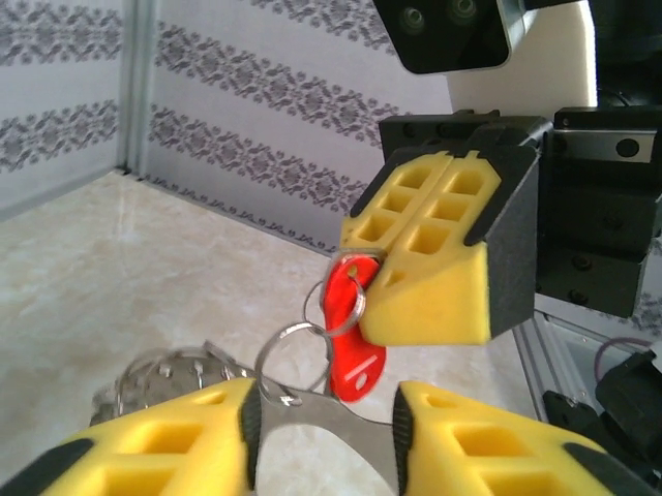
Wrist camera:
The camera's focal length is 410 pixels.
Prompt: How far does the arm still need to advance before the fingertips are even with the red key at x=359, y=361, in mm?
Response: 25 millimetres

